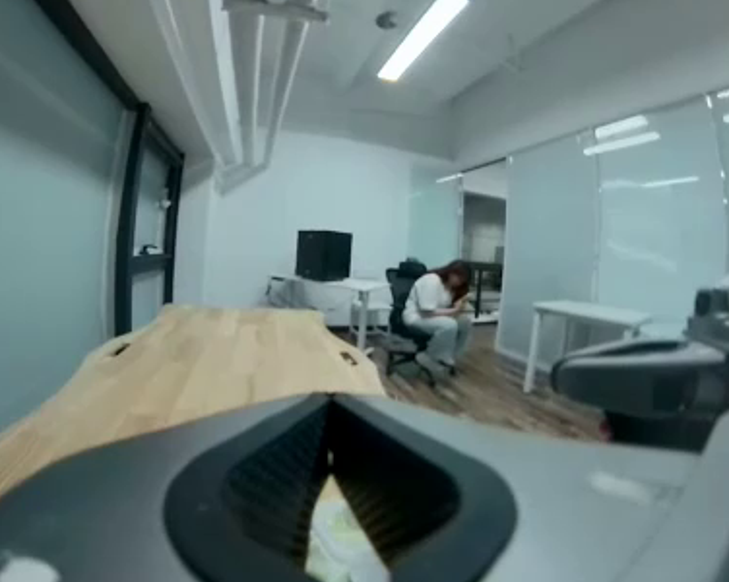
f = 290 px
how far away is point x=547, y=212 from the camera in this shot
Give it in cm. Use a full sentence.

Point x=547, y=212 sits 288.3 cm from the camera.

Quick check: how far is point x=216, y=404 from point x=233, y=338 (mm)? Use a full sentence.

The Euclidean distance from point x=216, y=404 to point x=233, y=338 measures 444 mm.

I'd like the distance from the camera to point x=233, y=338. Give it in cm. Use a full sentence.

From the viewpoint of this photo, point x=233, y=338 is 93.2 cm away.

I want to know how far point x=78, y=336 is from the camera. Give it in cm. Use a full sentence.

From where the picture was taken, point x=78, y=336 is about 90.4 cm away.

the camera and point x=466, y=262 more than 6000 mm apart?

No.

